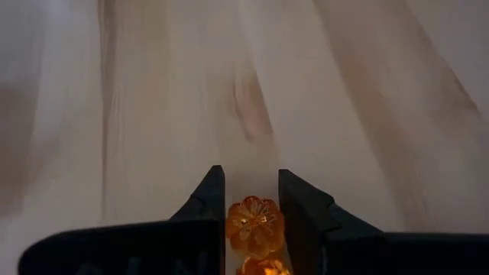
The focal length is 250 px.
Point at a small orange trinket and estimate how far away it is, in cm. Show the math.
Pixel: (255, 225)
Opposite edges: (254, 196), (254, 258)
Size in pixels = 258 - 196 = 62 px
True size ≈ 2.2 cm
Distance from the camera = focal length * true size / size in pixels = 250 * 2.2 / 62 = 8.9 cm
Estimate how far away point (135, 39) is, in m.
0.163
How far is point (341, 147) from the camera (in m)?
0.115
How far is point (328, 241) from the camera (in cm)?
5.6
